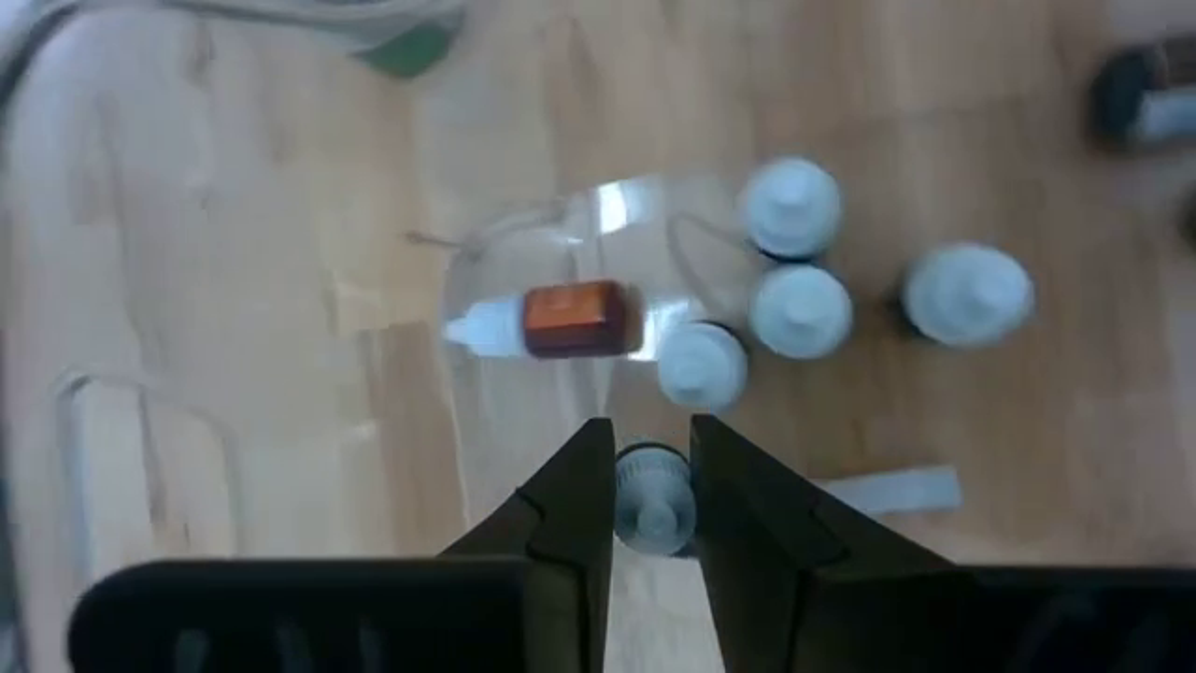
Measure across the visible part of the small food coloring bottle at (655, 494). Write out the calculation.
Real span ≈ 1.8 cm
Edges: (655, 443), (655, 554)
Span in pixels = 554 - 443 = 111 px
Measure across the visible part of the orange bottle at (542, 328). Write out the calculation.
Real span ≈ 1.8 cm
Edges: (540, 288), (544, 357)
Span in pixels = sqrt((544 - 540)^2 + (357 - 288)^2) = 69 px
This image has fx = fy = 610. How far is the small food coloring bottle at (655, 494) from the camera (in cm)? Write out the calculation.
Depth = focal length * real span / span in pixels = 610 * 1.8 / 111 = 9.9 cm
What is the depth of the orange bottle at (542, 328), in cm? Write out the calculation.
Depth = focal length * real span / span in pixels = 610 * 1.8 / 69 = 15.9 cm
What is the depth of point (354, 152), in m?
0.19
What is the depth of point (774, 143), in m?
0.15
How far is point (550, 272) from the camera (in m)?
0.17
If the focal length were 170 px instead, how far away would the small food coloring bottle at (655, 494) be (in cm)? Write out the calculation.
Depth = focal length * real span / span in pixels = 170 * 1.8 / 111 = 2.8 cm
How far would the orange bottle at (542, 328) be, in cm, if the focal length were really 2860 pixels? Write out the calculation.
Depth = focal length * real span / span in pixels = 2860 * 1.8 / 69 = 74.6 cm
